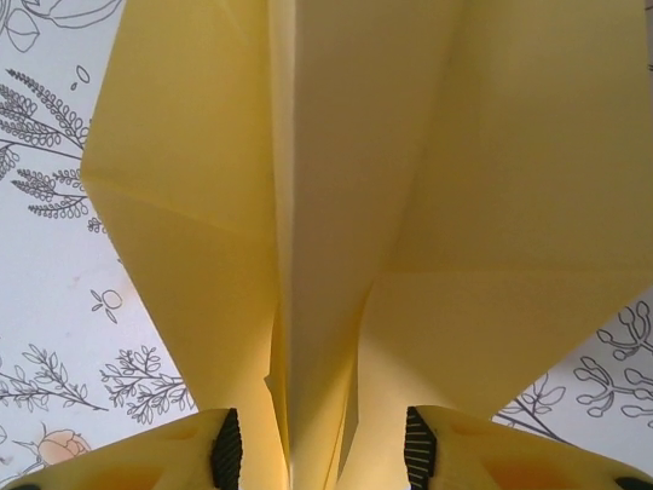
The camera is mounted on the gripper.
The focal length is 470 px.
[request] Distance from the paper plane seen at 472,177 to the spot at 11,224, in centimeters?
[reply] 12.3 centimeters
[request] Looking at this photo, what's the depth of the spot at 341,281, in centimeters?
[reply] 10.6 centimeters
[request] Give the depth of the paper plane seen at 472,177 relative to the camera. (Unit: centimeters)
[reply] 10.5 centimeters
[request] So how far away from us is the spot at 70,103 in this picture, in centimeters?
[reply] 11.8 centimeters
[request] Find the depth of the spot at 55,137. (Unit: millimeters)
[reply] 121 millimeters
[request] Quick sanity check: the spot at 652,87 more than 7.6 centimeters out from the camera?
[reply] yes
